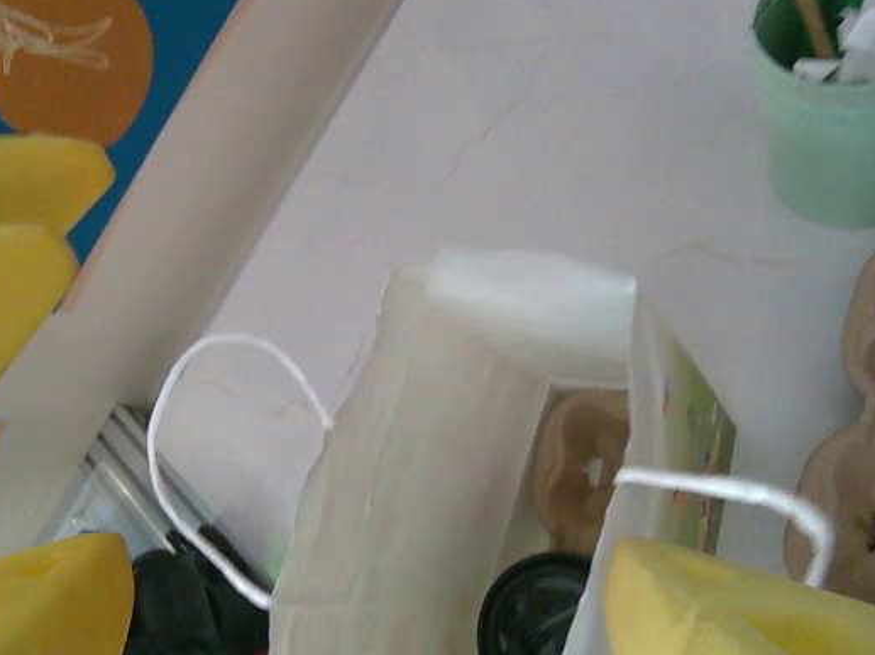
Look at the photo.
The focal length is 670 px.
Prompt: How far do the fingertips need to slide left or right to match up with the coffee? Report lengths in millimetres. Use signs: + is right.
Response: +87

Prompt: If the hand keeps moving straight where it points, how far until the fingertips are level with the coffee? Report lengths in millimetres.
Response: 174

Prompt: What's the image-vertical offset of the coffee from the gripper's line in the wrist camera? Report lengths in millimetres. Positive means up.
Response: -216

